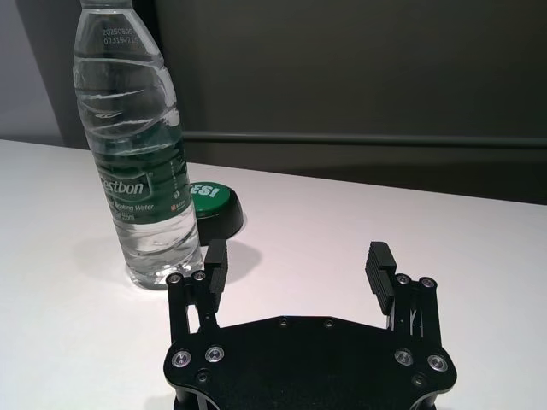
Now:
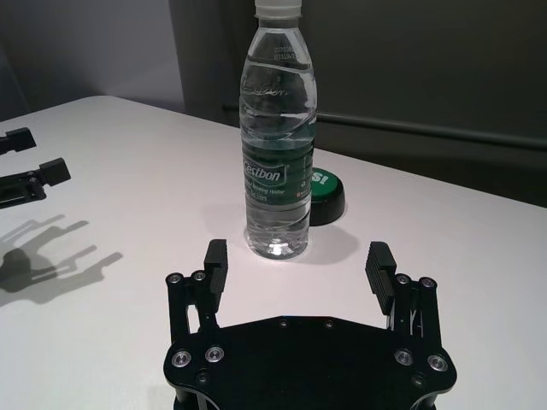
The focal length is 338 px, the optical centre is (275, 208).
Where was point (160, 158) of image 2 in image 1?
[25, 197]
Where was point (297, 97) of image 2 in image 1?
[147, 93]
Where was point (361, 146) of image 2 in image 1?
[268, 164]
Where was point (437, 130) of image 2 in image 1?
[333, 138]
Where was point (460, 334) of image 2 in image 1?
hidden
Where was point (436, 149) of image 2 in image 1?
[338, 157]
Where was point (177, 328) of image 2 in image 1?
on the gripper
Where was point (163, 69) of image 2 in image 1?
[30, 100]
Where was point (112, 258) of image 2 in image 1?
out of view
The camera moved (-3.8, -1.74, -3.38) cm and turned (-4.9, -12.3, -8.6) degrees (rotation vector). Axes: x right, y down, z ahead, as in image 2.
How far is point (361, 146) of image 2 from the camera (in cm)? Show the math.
Match in image 1: (268, 164)
Lens distortion: small
Without the rotation = (268, 164) rotated by (4.9, 12.3, 8.6) degrees = (351, 138)
Disparity in x = 351 - 361 = -10 px
Pixels from centre = 351 - 275 = 76 px
Depth = (focal length · move right - pixels from centre · move ahead) / disparity = (338 · (-3.8) - 76 · (-3.38)) / (-10) = (-1284.4 - (-256.88)) / (-10) = -1027.52 / (-10) = 102.8 cm
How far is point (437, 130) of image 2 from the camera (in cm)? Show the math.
Match in image 1: (333, 138)
Lens distortion: small
Without the rotation = (333, 138) rotated by (4.9, 12.3, 8.6) degrees = (427, 118)
Disparity in y = 118 - 130 = -12 px
Pixels from centre = 118 - 208 = -90 px
Depth = (focal length · move down - pixels from centre · move ahead) / disparity = (338 · (-1.74) - (-90) · (-3.38)) / (-12) = (-588.12 - 304.2) / (-12) = -892.32 / (-12) = 74.4 cm
